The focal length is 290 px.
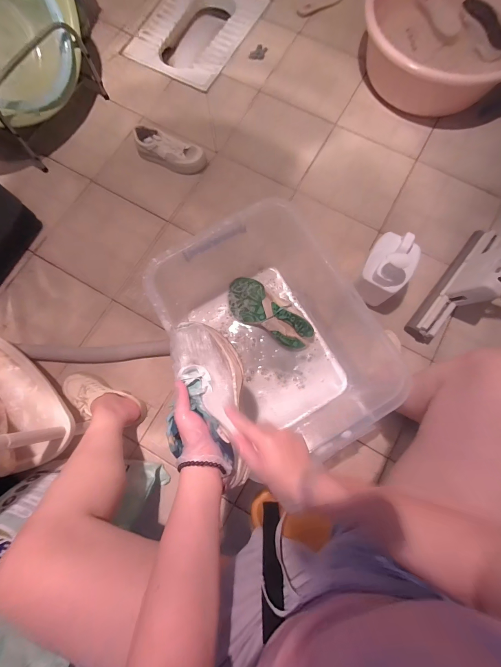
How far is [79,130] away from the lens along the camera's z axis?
976 millimetres

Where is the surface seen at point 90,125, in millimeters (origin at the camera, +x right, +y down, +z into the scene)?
(-550, -718, 988)

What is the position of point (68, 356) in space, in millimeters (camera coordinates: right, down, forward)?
(-525, 66, 827)

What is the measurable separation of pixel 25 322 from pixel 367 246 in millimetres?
1027

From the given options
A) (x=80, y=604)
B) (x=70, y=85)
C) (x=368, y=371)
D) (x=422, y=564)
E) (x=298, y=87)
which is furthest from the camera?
(x=298, y=87)

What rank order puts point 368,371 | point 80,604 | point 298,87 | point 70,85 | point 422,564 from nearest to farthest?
point 422,564
point 80,604
point 368,371
point 70,85
point 298,87

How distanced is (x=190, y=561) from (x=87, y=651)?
160 millimetres

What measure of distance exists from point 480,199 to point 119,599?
4.188 ft

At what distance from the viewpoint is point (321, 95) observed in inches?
39.58

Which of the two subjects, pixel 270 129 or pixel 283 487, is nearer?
pixel 283 487

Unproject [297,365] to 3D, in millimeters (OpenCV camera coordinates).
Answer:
(122, 82, 750)

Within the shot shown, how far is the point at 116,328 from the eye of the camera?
0.88 meters

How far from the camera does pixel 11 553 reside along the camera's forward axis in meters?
0.36

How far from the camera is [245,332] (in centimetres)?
77.3

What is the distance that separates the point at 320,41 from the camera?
1048 mm

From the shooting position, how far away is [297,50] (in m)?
1.03

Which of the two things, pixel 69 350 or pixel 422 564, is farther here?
pixel 69 350

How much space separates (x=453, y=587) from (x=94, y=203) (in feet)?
3.77

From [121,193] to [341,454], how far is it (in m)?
1.03

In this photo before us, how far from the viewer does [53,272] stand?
887 millimetres

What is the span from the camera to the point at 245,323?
0.77 meters

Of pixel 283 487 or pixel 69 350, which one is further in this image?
pixel 69 350

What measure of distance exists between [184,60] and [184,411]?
4.441ft
